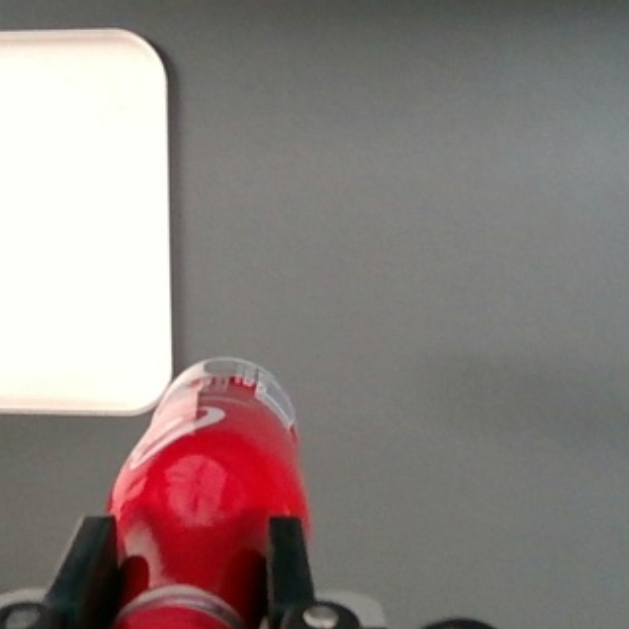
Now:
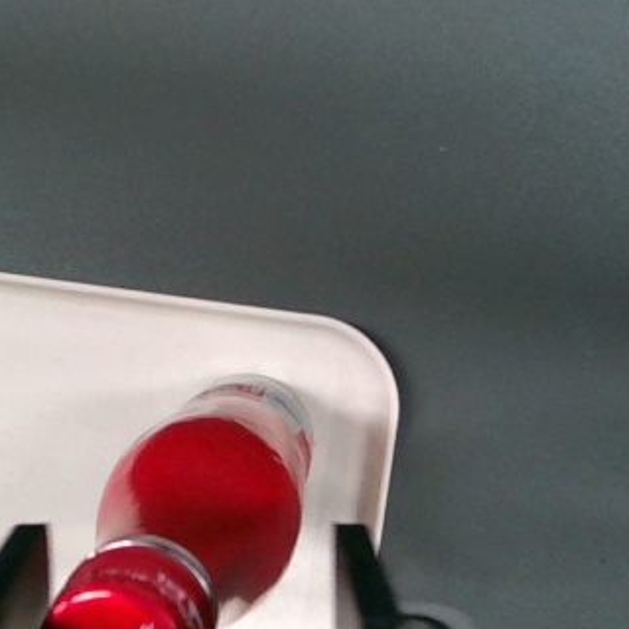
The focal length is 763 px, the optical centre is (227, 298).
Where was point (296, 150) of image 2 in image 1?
out of view
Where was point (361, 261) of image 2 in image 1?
out of view
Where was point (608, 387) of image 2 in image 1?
[291, 53]
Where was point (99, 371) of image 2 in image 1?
[0, 88]
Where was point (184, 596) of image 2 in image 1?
moved
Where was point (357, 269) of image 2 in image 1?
[140, 3]
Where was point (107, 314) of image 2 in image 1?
out of view
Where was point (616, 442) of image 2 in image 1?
[299, 85]
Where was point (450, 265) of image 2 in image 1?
out of view
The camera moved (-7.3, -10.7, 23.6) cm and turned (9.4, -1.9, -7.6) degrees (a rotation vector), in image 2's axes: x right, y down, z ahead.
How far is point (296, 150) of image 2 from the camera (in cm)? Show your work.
Same point in image 1: out of view, so can't triangulate
Depth by eye ≈ 31.0 cm
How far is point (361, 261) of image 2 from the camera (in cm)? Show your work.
Same point in image 1: out of view, so can't triangulate
Depth by eye ≈ 30.7 cm
